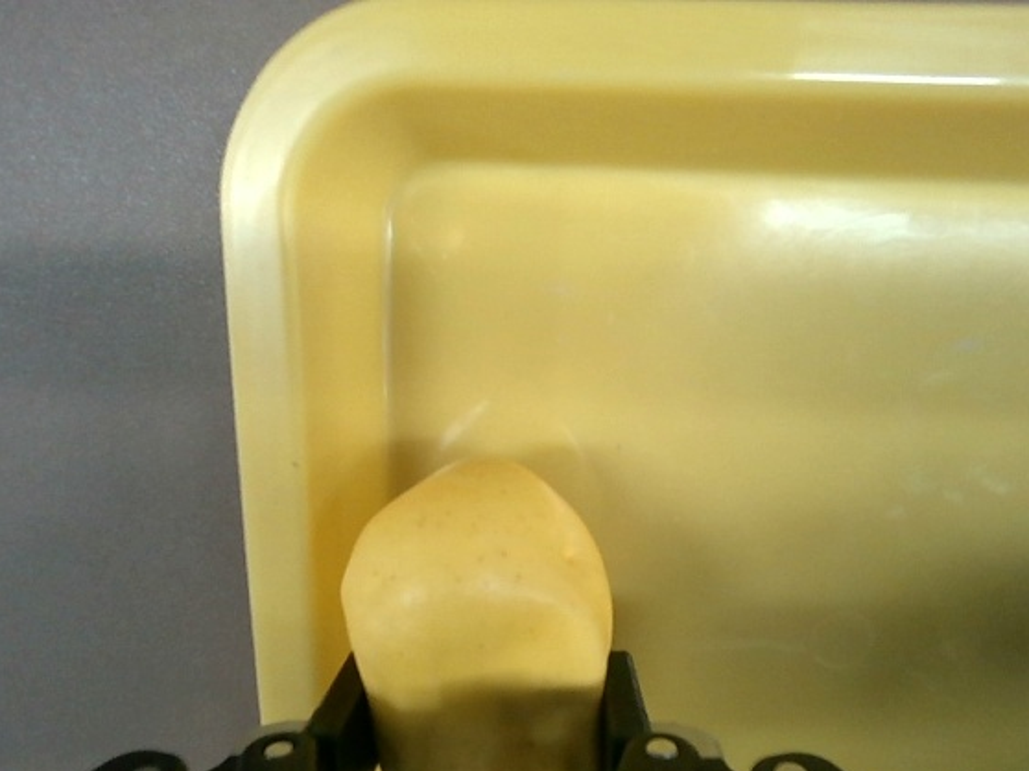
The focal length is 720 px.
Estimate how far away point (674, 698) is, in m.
0.194
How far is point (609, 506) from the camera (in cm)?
18.1
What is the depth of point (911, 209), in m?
0.159
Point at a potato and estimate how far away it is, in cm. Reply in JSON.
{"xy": [474, 635], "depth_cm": 12.2}
